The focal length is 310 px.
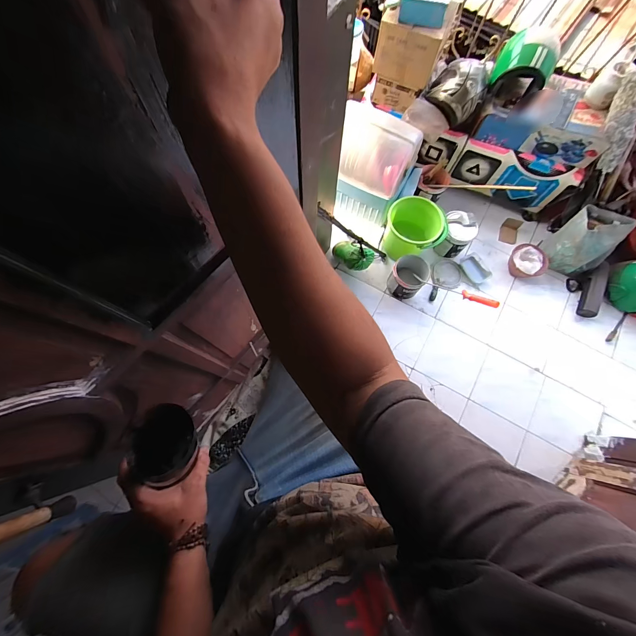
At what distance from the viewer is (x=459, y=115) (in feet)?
5.098

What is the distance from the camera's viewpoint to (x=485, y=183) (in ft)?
5.880

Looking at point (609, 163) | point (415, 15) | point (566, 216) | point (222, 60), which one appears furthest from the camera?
point (566, 216)

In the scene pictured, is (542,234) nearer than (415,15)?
No

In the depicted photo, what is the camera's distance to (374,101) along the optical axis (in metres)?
1.706

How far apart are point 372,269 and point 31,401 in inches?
61.52

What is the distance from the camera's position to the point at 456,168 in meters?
1.798

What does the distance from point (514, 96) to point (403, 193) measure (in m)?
0.655

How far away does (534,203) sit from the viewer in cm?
176.0

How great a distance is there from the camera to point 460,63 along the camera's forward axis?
1.501 m

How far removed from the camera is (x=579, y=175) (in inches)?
62.06

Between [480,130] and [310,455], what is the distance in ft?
6.349

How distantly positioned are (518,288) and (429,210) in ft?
2.534

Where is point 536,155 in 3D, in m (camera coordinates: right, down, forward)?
(1.120, -0.832, 1.621)

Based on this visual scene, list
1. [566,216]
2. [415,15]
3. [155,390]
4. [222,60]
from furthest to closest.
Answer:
[566,216], [415,15], [155,390], [222,60]

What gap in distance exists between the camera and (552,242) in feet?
5.776

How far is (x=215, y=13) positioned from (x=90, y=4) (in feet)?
0.485

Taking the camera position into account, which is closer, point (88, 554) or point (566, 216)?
point (88, 554)

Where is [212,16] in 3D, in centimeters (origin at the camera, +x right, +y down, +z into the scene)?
(-5.3, -15.0, 15.5)

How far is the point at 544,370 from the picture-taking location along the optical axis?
1629mm

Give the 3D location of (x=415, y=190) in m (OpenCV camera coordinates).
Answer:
(0.535, -0.701, 1.737)

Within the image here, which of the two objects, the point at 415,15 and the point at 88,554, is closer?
the point at 88,554

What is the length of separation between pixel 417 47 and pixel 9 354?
1.907 meters
